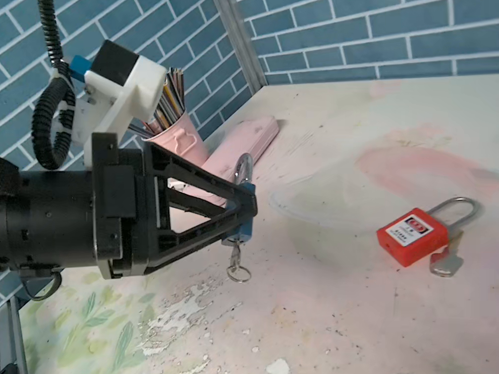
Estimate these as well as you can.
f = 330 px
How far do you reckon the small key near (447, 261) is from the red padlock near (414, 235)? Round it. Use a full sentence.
The real-world distance between the small key near (447, 261) and the red padlock near (414, 235) is approximately 3 cm.
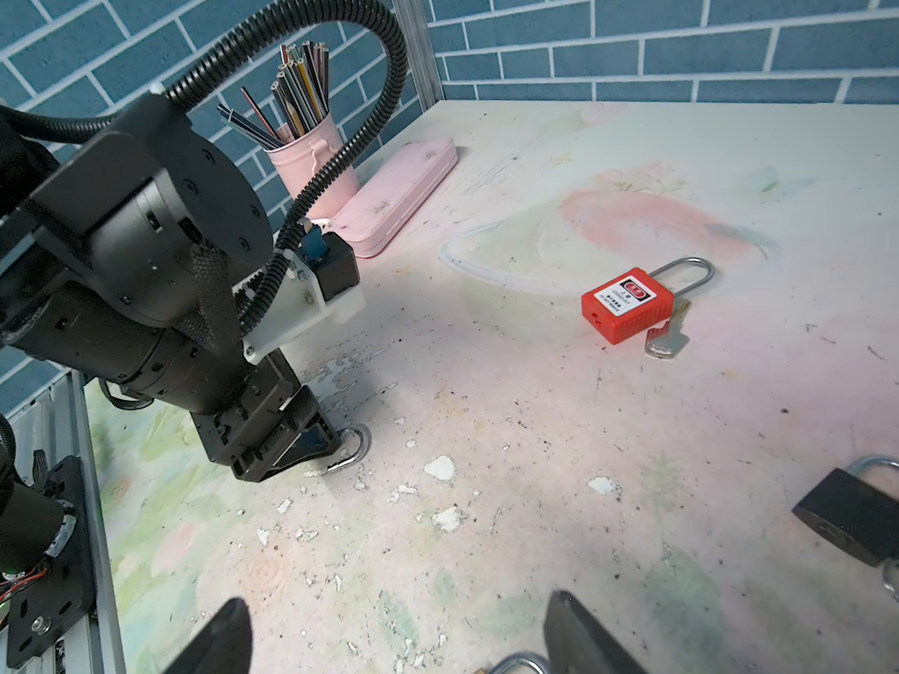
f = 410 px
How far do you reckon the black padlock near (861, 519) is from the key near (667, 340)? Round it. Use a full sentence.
The real-world distance between the black padlock near (861, 519) and the key near (667, 340) is approximately 13 cm.
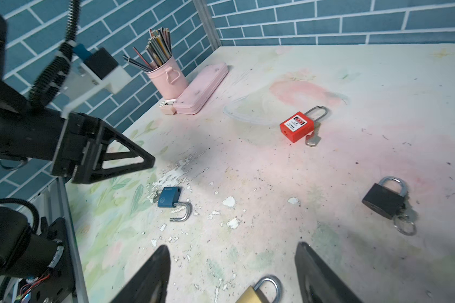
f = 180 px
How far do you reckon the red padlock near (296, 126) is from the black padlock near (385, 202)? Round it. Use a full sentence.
The real-world distance between the red padlock near (296, 126) and the black padlock near (385, 202) is approximately 16 cm.
